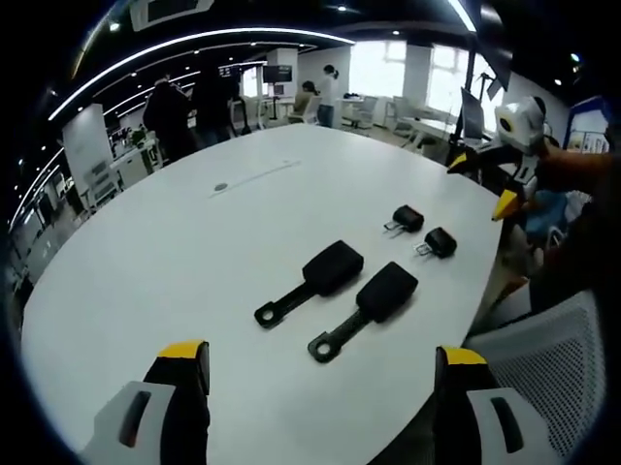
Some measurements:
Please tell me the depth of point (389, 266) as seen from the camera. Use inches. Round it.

Approximately 10 in.

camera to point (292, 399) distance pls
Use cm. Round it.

Approximately 17 cm.

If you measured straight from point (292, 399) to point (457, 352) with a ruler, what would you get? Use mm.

Approximately 171 mm.

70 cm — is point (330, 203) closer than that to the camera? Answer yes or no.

Yes.

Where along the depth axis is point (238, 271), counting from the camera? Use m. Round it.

Approximately 0.29 m.

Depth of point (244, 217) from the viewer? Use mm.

Approximately 376 mm.

